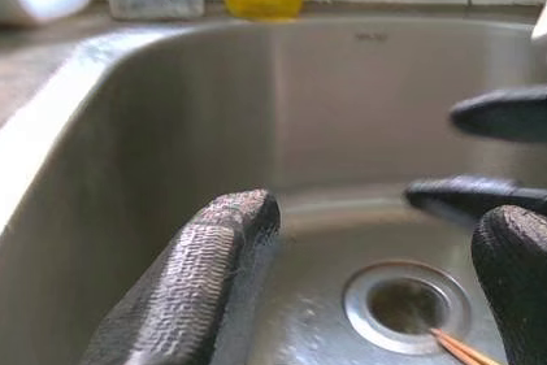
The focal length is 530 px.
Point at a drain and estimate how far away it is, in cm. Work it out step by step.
Position in the image: (396, 299)
Opposite edges: (344, 307), (468, 307)
Size in the image = 468 - 344 = 124 px
True size ≈ 10.3 cm
Depth = focal length × true size / size in the image = 530 × 10.3 / 124 = 44.0 cm
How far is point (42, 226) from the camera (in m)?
0.186
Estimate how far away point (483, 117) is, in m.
0.254
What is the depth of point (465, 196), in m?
0.203
